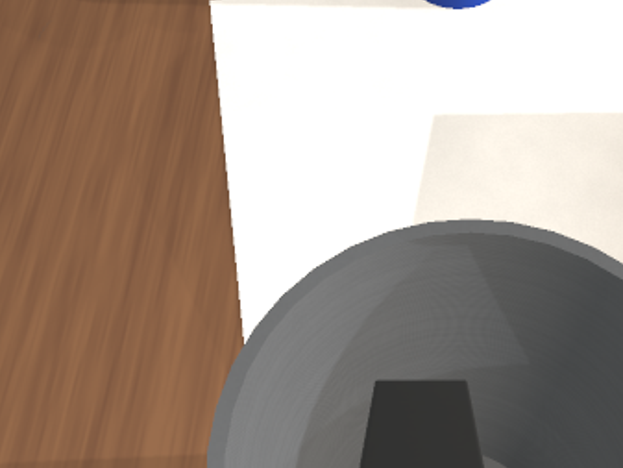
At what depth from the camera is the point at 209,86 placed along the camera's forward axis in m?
0.316

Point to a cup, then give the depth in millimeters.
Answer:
[546, 435], 206 millimeters

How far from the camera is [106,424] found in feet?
0.836

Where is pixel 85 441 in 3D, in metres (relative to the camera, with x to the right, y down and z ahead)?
(-0.065, 0.060, 0.253)

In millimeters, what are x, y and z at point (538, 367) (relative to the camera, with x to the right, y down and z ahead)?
(51, 30, 188)

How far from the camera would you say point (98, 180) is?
0.299 metres

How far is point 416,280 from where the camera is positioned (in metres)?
0.171

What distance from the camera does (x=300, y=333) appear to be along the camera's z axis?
16.2cm

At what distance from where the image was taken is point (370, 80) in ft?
1.017

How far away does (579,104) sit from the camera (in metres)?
0.297

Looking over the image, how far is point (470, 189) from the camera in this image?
28.3cm

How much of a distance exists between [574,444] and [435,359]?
39 millimetres
